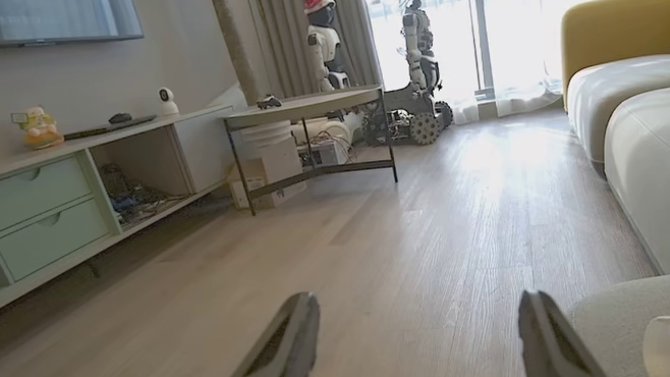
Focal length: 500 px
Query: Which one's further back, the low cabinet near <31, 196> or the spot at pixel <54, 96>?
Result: the spot at pixel <54, 96>
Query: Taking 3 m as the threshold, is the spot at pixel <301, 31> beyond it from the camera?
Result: yes
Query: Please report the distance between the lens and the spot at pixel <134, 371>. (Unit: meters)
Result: 1.287 m
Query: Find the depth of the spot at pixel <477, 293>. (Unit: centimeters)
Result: 120.8 cm
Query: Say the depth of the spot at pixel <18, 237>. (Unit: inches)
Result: 65.4 in
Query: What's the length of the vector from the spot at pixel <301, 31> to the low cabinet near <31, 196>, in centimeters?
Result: 252.6 cm
